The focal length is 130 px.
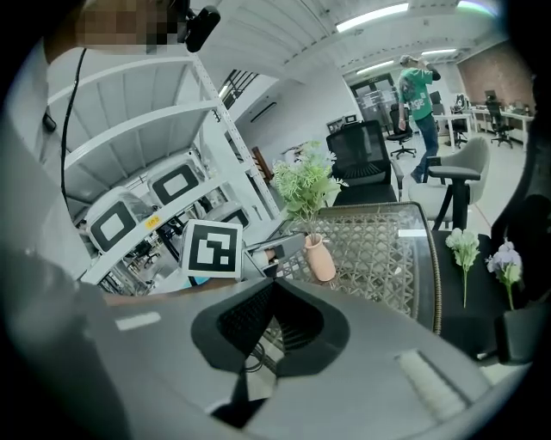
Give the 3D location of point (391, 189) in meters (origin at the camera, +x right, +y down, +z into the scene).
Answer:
(0.906, -0.206, 0.819)

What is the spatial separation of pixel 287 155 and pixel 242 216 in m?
3.014

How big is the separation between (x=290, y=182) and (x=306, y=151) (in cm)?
6.9

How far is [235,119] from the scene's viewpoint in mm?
3410

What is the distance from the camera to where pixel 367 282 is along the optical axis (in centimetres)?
26.9

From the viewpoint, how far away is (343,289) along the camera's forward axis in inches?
11.32

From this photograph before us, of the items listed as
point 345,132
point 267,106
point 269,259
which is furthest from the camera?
point 267,106

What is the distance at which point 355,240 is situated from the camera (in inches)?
15.76

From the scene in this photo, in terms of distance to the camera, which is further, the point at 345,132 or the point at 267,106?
the point at 267,106

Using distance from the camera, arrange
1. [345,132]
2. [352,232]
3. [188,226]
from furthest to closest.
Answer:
[345,132], [352,232], [188,226]

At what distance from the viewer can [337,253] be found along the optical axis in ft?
1.289

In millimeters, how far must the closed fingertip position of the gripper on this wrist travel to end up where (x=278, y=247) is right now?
88

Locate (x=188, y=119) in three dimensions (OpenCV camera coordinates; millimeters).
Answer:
(-517, -569, 571)

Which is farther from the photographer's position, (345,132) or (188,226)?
(345,132)

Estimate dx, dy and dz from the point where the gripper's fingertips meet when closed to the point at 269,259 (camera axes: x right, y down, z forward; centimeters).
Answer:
(-0.2, 1.2, 8.1)

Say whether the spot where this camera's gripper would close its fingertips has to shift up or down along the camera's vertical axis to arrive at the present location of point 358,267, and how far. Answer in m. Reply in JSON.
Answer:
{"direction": "down", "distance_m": 0.093}

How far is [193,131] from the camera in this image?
753 millimetres

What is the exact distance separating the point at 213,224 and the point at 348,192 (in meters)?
1.238

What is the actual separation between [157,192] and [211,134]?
74.3 cm

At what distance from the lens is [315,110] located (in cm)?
312.7

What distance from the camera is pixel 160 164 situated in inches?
21.39

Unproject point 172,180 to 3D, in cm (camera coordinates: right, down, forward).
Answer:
(-57.1, -19.7, 59.4)

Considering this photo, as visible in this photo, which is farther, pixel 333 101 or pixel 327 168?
pixel 333 101

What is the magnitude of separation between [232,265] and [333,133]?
131.6 centimetres

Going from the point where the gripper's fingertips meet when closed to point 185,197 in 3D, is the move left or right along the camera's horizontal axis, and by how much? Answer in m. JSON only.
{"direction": "left", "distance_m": 0.381}

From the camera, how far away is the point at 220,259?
134 mm

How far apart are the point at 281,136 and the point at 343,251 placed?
461.5 centimetres
